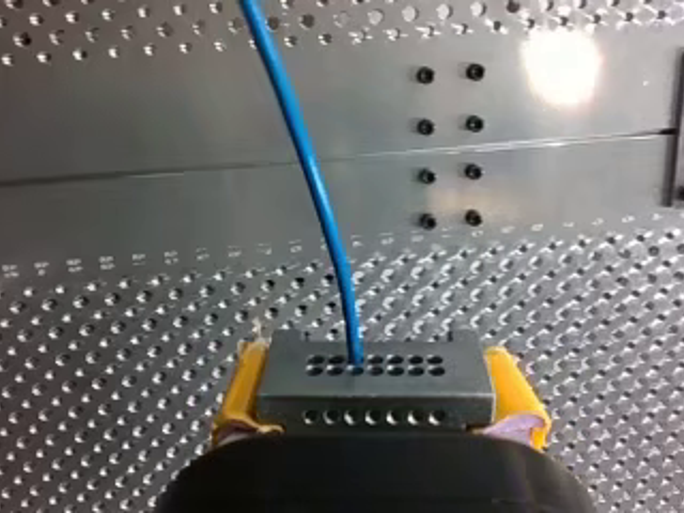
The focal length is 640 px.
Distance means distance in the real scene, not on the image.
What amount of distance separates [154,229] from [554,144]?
0.26 metres

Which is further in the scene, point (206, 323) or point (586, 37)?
point (206, 323)

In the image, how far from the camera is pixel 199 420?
1.495 ft

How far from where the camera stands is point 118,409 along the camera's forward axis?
1.473ft

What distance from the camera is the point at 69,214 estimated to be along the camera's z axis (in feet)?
1.33

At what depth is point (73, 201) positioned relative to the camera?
40.3 cm

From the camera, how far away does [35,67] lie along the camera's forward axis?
378 millimetres

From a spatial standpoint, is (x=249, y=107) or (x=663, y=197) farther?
(x=663, y=197)

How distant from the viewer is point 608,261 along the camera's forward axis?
1.415ft

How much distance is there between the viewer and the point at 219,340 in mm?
437

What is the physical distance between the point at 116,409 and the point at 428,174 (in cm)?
26.6

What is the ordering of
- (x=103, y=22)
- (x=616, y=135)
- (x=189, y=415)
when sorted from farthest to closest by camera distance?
(x=189, y=415) → (x=616, y=135) → (x=103, y=22)

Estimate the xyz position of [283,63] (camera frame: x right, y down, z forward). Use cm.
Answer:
(-3.4, -11.3, 38.2)

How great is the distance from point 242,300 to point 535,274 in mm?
198

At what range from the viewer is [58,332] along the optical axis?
17.07 inches

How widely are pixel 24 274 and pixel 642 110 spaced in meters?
0.40

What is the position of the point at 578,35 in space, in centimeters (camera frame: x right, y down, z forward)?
(14.1, -13.2, 38.4)
